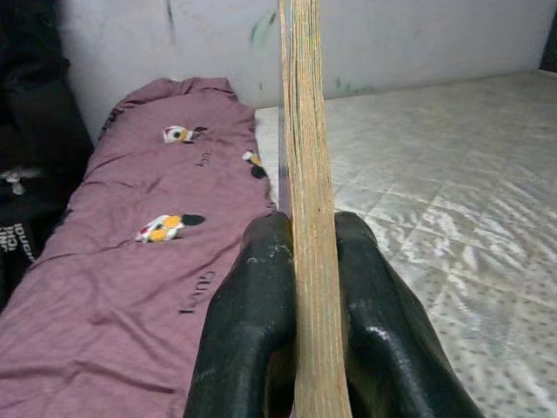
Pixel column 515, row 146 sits 36 in from the camera.
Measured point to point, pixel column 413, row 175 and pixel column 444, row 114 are 18 in apart.
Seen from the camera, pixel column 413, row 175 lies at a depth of 33 in.
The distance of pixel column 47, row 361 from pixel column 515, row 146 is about 43 in.
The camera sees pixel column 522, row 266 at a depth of 22 in.
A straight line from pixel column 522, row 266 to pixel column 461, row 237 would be 4 in long.
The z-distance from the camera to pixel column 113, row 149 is 40 in.
